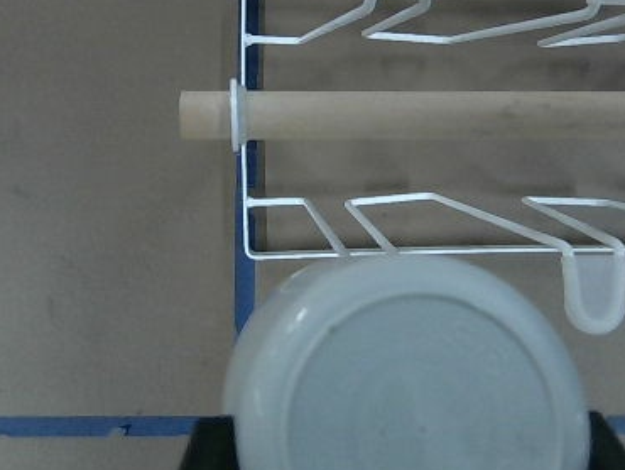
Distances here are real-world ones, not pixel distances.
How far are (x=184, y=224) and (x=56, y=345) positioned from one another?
8.5 cm

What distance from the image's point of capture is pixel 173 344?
393 mm

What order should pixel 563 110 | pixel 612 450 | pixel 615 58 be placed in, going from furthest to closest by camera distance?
pixel 615 58, pixel 563 110, pixel 612 450

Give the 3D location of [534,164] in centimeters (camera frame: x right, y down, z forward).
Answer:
(11.1, -3.5, 38.9)

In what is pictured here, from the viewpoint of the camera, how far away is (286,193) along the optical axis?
15.15 inches

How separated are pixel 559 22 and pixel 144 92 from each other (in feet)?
0.666

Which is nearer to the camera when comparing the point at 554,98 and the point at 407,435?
the point at 407,435

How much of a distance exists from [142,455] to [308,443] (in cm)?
27.5

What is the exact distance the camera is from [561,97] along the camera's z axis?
216 mm

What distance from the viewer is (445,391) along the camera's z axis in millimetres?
150

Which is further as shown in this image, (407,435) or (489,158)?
(489,158)

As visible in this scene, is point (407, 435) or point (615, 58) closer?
point (407, 435)

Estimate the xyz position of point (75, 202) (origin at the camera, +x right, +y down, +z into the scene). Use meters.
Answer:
(-0.114, -0.016, 0.382)

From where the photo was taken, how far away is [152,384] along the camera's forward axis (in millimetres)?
395

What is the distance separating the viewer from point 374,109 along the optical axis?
21.3 cm

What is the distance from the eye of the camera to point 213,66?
37.7 centimetres

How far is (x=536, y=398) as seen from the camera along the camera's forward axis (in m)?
0.148

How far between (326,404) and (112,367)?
0.267 meters

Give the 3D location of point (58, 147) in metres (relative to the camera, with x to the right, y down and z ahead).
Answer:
(-0.122, -0.042, 0.378)

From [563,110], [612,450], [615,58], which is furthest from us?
[615,58]

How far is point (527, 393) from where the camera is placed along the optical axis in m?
0.149

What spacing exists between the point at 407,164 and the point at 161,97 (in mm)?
125
